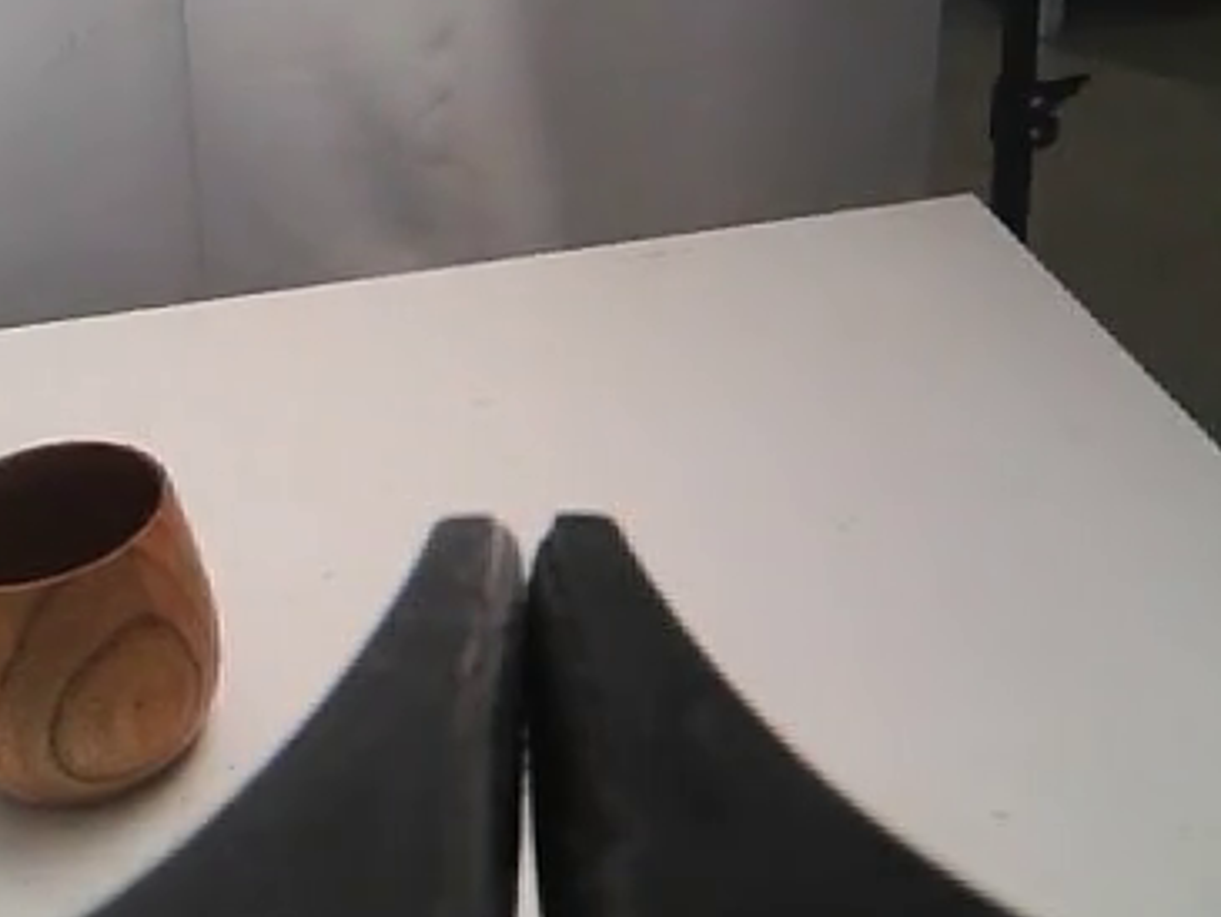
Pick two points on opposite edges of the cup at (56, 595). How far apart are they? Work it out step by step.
Actual size ≈ 9.3 cm
Endpoints: (21, 454), (107, 795)
Apparent size = √((107 − 21)² + (795 − 454)²) = 352 px
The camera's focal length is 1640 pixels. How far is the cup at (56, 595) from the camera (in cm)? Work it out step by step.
Depth = focal length × actual size ÷ apparent size = 1640 × 9.3 ÷ 352 = 43.3 cm
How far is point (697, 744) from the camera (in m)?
0.08
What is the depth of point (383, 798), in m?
0.08
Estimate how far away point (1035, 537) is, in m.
0.51
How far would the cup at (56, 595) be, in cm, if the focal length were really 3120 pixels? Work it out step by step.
Depth = focal length × actual size ÷ apparent size = 3120 × 9.3 ÷ 352 = 82.4 cm
